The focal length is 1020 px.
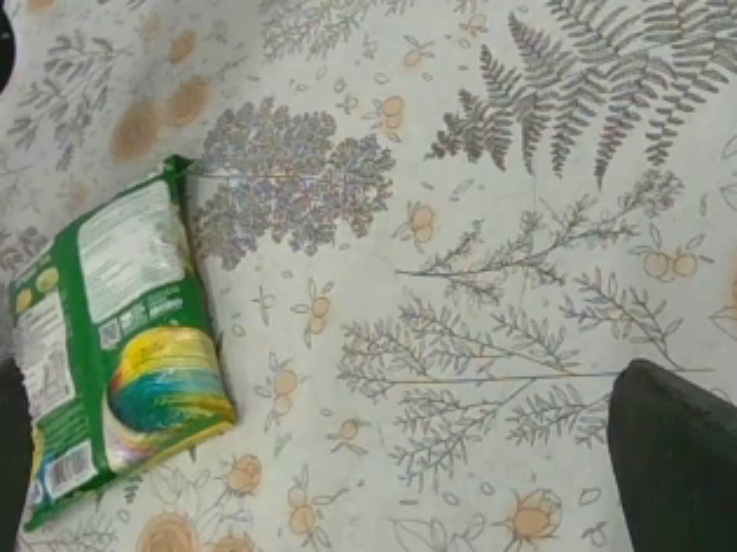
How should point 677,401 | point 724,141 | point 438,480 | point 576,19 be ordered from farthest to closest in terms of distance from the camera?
point 576,19 > point 438,480 > point 724,141 > point 677,401

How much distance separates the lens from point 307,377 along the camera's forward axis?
0.439 meters

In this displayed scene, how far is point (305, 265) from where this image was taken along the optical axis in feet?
1.508

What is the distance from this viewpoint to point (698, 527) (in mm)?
116

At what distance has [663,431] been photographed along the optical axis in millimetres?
127

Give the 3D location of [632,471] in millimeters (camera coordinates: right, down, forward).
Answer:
(36, 27, 141)

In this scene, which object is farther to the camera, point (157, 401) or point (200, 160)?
point (200, 160)

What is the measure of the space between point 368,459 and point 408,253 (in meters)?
0.087

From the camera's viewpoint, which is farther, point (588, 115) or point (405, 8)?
point (405, 8)

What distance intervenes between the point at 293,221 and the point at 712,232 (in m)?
0.194

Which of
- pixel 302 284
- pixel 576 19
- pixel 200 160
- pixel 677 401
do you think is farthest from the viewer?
pixel 200 160

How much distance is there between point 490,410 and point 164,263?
181mm

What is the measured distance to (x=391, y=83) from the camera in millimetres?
462

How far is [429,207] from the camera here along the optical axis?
1.403ft

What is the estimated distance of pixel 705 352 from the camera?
1.126 ft

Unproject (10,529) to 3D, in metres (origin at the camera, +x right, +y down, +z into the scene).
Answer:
(-0.050, 0.036, 0.140)

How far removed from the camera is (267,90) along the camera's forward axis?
0.509 m

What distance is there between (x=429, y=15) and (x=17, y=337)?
0.896ft

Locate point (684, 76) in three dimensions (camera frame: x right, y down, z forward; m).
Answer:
(0.116, -0.074, 0.376)

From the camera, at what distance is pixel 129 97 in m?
0.577

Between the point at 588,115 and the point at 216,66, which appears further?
the point at 216,66

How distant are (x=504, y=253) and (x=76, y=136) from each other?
311mm

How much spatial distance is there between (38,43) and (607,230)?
43.7 centimetres
